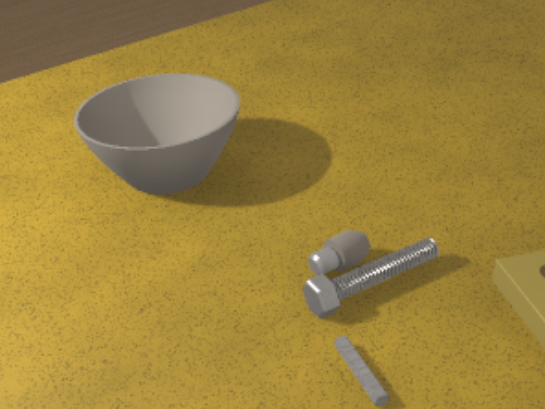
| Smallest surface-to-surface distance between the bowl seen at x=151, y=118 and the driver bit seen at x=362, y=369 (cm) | 15 |
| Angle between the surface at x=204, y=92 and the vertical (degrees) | 21 |
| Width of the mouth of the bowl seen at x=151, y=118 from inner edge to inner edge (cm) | 10 |
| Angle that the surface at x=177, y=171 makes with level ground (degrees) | 61 |
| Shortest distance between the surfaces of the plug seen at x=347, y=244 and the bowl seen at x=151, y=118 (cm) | 10 |
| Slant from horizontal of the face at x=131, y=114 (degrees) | 62 |
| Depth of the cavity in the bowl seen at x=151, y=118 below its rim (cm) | 4 |
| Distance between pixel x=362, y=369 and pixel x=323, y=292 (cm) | 5 |
